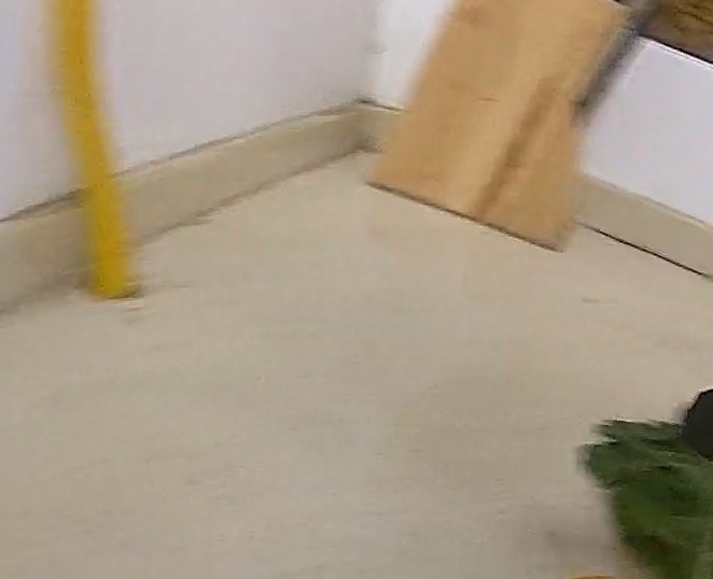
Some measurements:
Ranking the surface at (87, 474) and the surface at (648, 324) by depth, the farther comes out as the surface at (648, 324).
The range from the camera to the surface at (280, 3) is 542 mm.
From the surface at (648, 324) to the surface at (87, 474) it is 379 mm.
